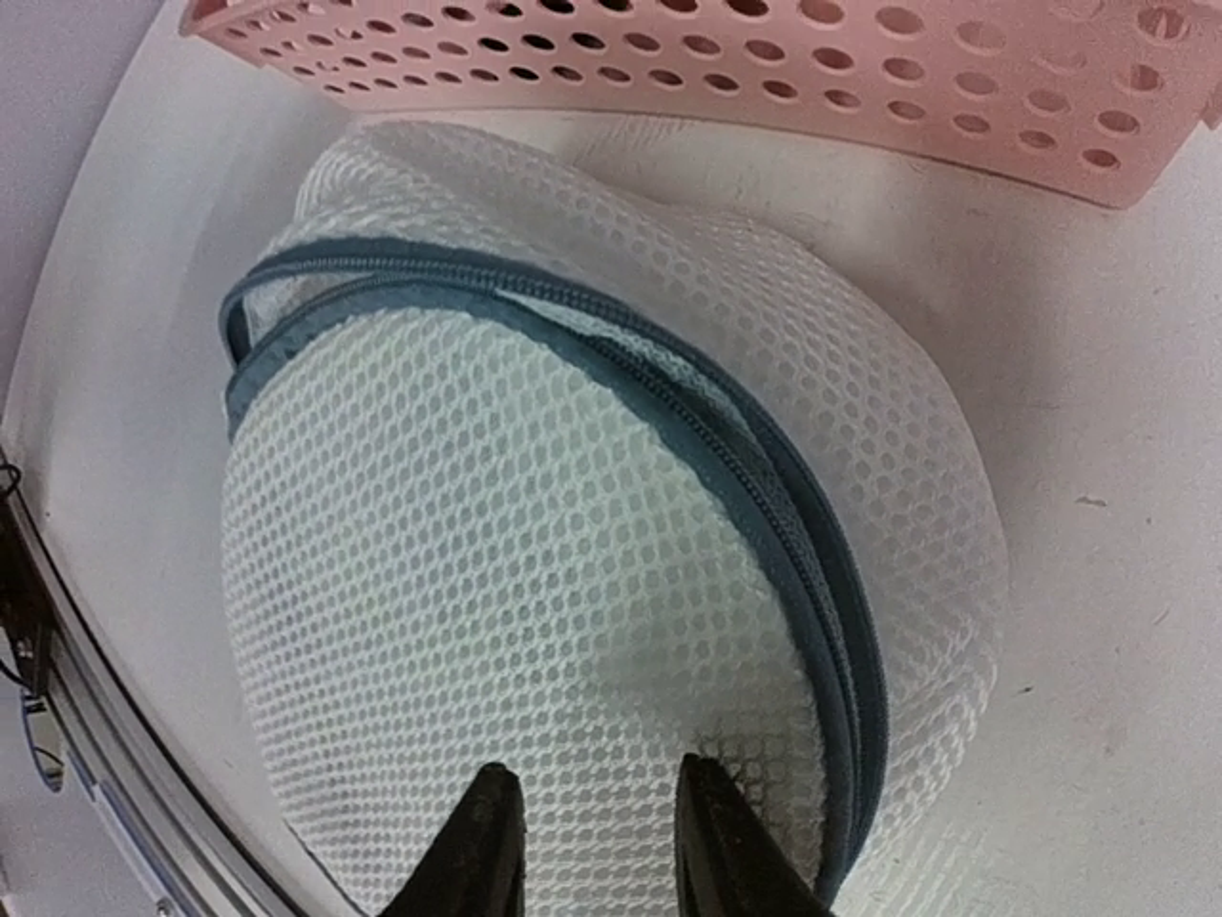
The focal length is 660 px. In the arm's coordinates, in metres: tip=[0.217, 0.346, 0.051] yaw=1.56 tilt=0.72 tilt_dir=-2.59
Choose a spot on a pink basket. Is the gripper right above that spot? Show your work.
Pink basket: pixel (1075, 96)
Spot straight below the gripper: (608, 782)
Gap right in the picture ~ 0.091 m
Gap up in the picture ~ 0.114 m
Picture right, in the arm's axes = (cos(yaw), sin(yaw)) = (cos(1.56), sin(1.56)) = (0.011, 1.000)
Picture up, in the arm's axes = (-sin(yaw), cos(yaw)) = (-1.000, 0.011)
Move = gap right * picture right + gap up * picture up = 0.091 * (0.011, 1.000) + 0.114 * (-1.000, 0.011) = (-0.113, 0.092) m
New position = tip + move = (0.217, 0.346) + (-0.113, 0.092) = (0.104, 0.438) m
Length of the move = sqrt((-0.113)**2 + 0.092**2) = 0.146 m
Lined up (within 0.02 m)? 0.146 >= 0.02, so no
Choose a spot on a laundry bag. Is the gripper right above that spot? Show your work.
Laundry bag: pixel (600, 495)
Spot straight below the gripper: (608, 782)
Gap right in the picture ~ 0.004 m
Gap up in the picture ~ 0.046 m
Picture right, in the arm's axes = (cos(yaw), sin(yaw)) = (cos(1.56), sin(1.56)) = (0.011, 1.000)
Picture up, in the arm's axes = (-sin(yaw), cos(yaw)) = (-1.000, 0.011)
Move = gap right * picture right + gap up * picture up = 0.004 * (0.011, 1.000) + 0.046 * (-1.000, 0.011) = (-0.046, 0.005) m
New position = tip + move = (0.217, 0.346) + (-0.046, 0.005) = (0.171, 0.351) m
Length of the move = sqrt((-0.046)**2 + 0.005**2) = 0.046 m
Lined up (within 0.02 m)? 0.046 >= 0.02, so no
